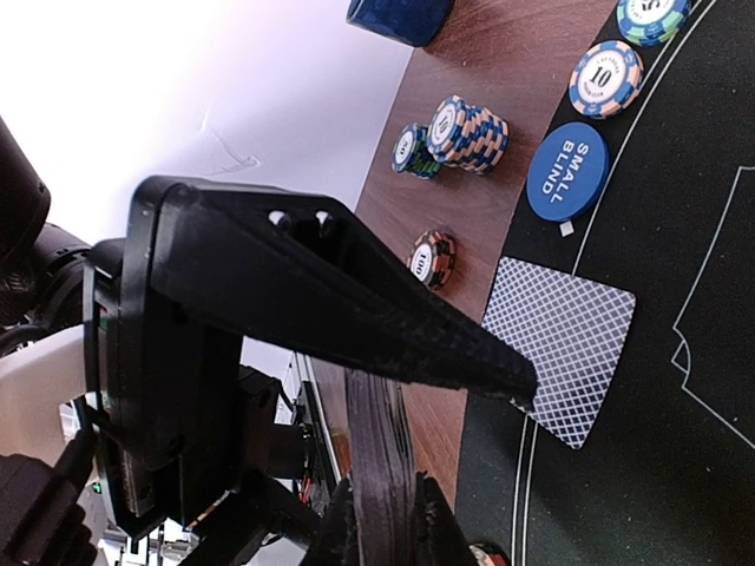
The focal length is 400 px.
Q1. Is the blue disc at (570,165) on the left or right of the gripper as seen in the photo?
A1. For alignment with the blue disc at (570,165), the direction of travel is right.

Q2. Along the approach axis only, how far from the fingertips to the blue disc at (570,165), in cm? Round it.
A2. Only counting the approach direction, the blue disc at (570,165) is forward of the fingertip plane by 11 cm.

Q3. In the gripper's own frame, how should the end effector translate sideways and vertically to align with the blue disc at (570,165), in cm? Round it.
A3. Aligning the claw with the blue disc at (570,165) in the tool frame takes 8 cm to the right and 7 cm up.

